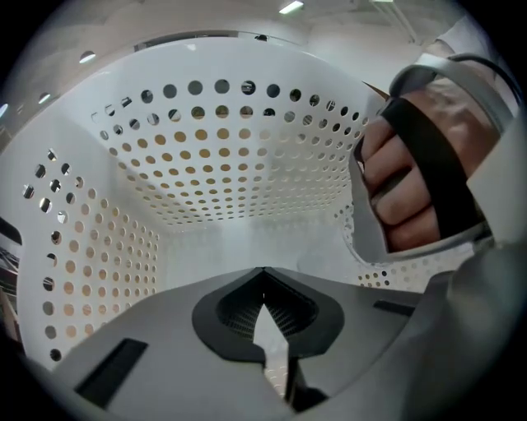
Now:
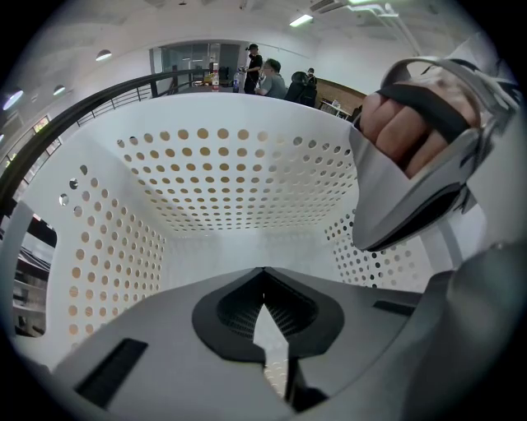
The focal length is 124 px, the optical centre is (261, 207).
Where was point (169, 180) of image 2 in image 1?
[155, 159]
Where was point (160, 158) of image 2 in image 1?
[144, 132]
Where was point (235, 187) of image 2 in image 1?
[233, 167]
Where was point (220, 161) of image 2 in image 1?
[215, 130]
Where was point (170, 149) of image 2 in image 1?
[151, 118]
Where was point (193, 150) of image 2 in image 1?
[180, 116]
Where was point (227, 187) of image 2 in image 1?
[223, 166]
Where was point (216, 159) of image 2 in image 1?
[210, 127]
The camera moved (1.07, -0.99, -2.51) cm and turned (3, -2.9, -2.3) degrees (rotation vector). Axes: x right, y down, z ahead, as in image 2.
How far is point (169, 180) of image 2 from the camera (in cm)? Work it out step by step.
Same point in image 1: (155, 159)
Lens distortion: too large to triangulate
Depth by eye ≈ 11.3 cm
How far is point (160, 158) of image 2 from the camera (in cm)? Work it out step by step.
Same point in image 1: (144, 132)
Lens distortion: too large to triangulate
Depth by eye ≈ 9.3 cm
